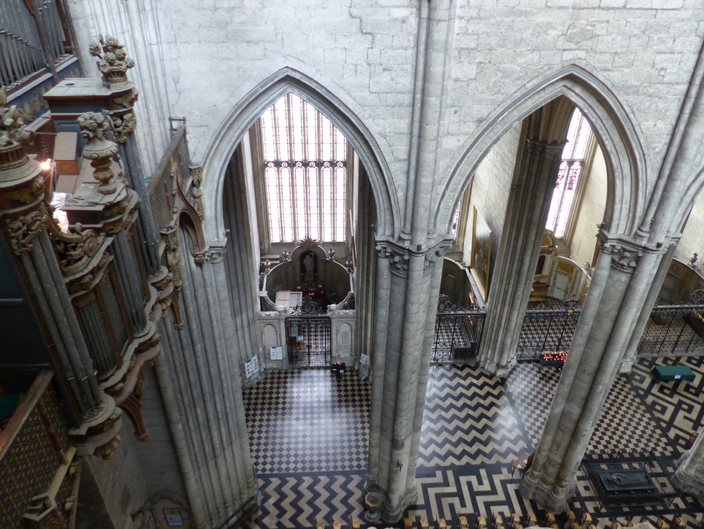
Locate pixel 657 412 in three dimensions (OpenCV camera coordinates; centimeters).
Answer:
(640, 310, 1134)

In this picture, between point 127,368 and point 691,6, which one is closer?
point 127,368

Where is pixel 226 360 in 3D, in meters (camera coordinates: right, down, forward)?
(-1.78, 1.36, 7.67)

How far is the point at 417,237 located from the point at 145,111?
3358 millimetres

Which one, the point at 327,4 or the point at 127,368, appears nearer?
the point at 127,368

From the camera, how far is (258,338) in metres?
11.8

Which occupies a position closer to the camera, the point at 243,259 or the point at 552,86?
the point at 552,86

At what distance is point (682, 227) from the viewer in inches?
272

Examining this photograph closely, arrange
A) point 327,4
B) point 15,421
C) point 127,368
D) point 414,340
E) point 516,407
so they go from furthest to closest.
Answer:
point 516,407 → point 414,340 → point 327,4 → point 127,368 → point 15,421

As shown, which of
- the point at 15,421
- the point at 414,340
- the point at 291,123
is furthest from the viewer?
the point at 291,123

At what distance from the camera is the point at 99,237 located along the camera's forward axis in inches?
125

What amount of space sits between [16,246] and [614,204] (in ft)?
20.9

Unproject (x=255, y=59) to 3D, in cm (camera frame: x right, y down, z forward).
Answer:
(-103, -217, 575)

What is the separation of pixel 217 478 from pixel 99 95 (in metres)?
6.30

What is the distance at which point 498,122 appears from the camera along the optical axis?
613 centimetres

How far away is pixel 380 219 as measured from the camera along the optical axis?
657 cm

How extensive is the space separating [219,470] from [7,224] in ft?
21.5

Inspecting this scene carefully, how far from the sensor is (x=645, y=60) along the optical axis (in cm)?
584

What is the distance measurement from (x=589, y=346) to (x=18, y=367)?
699 centimetres

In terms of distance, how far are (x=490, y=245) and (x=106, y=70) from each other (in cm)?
993

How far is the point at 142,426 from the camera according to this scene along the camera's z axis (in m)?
3.95

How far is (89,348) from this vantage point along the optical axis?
10.6 feet

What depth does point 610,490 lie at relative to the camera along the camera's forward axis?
9.23 m
